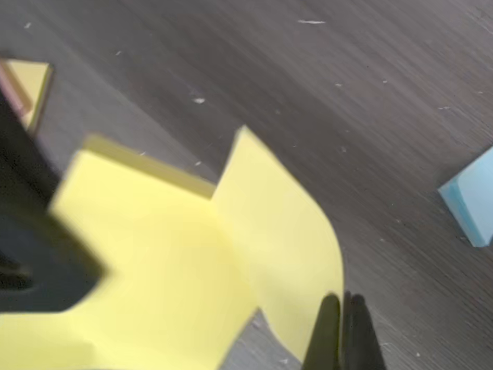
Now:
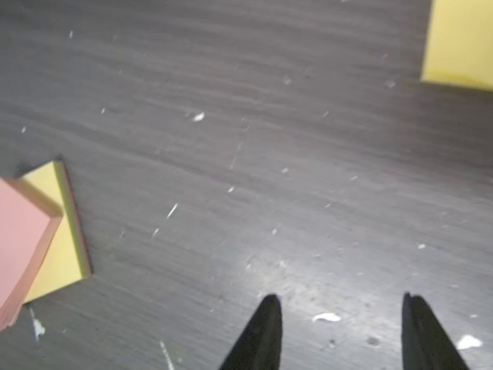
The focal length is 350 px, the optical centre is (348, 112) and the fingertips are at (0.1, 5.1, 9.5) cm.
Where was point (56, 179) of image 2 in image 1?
[42, 79]
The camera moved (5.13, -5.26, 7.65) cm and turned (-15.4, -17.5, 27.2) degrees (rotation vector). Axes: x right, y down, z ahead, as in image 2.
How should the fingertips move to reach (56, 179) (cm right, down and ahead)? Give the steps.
Same point in image 1: (42, 79)
Lens distortion: small
Corrected for the turn = (42, 79) rotated by (15.4, 17.5, -27.2) degrees = (185, 98)
Shift in x = 185 - 56 = 129 px
Pixels from centre = 185 - 348 = -163 px
Depth = (focal length * move right - pixels from centre * move ahead) / shift = (350 * 5.13 - (-163) * 7.65) / 129 = (1795.5 - (-1246.95)) / 129 = 3042.45 / 129 = 23.6 cm
Right of the camera ≈ -19.7 cm
Down from the camera ≈ 4.1 cm
Offset = (right, down, depth) - fingertips = (-19.7, 4.1, 23.6) - (0.1, 5.1, 9.5) = (-19.8, -1.0, 14.1) cm
Between the fingers? no
